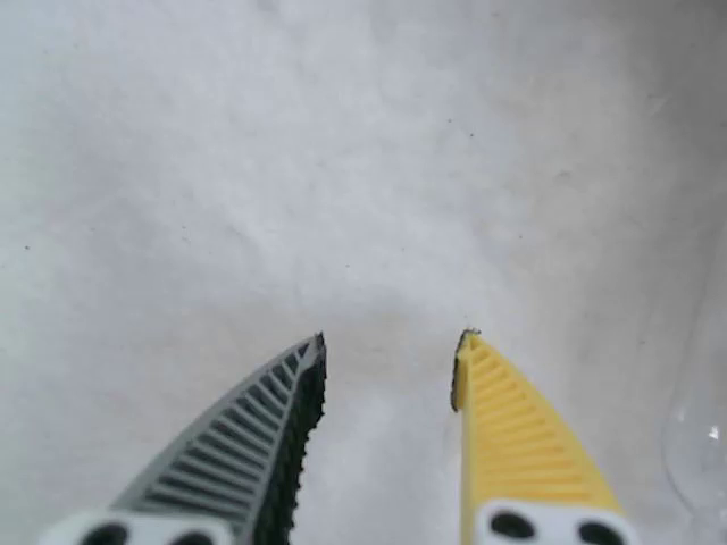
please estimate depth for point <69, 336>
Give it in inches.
6.8 in
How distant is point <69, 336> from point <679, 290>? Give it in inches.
7.4 in
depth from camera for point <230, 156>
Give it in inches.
6.3 in
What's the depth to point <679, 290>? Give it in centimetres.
13.7 cm
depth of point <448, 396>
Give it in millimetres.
150 mm
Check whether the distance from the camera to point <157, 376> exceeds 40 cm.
No
